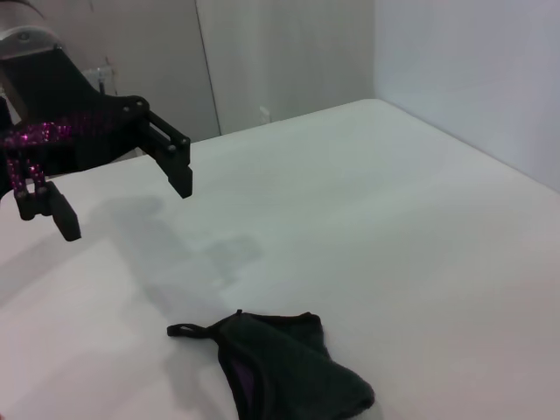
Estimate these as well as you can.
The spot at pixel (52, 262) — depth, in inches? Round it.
22

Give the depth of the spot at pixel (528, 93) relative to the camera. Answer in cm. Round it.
59

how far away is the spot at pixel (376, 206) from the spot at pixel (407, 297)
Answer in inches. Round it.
6

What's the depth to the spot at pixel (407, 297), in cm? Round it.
47

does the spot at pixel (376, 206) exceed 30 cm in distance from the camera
yep

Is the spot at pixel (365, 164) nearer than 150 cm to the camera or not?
yep

